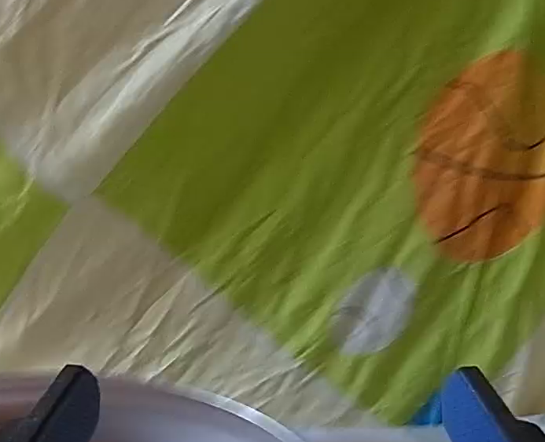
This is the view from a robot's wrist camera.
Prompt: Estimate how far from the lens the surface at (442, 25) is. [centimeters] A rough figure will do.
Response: 33

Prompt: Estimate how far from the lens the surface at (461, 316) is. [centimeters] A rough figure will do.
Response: 35

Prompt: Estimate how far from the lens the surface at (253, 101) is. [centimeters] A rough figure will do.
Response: 32

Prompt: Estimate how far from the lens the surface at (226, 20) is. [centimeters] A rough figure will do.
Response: 29

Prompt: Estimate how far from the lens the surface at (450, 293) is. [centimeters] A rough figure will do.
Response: 35

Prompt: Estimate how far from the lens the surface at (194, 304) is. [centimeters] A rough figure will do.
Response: 35

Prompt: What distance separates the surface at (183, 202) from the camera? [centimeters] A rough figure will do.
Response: 33

